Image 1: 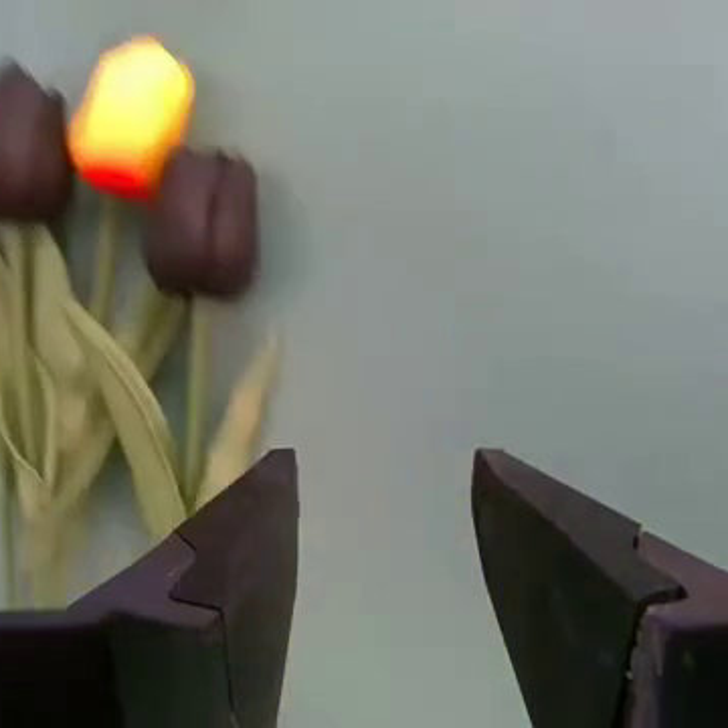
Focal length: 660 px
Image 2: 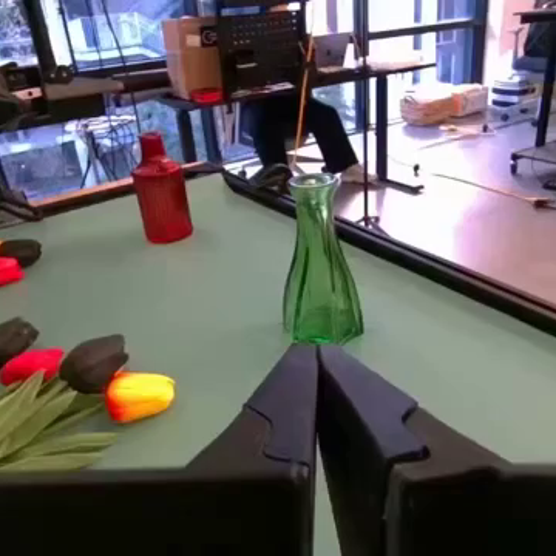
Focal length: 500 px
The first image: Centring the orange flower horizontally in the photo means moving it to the right.
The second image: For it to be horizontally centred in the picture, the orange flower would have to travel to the right.
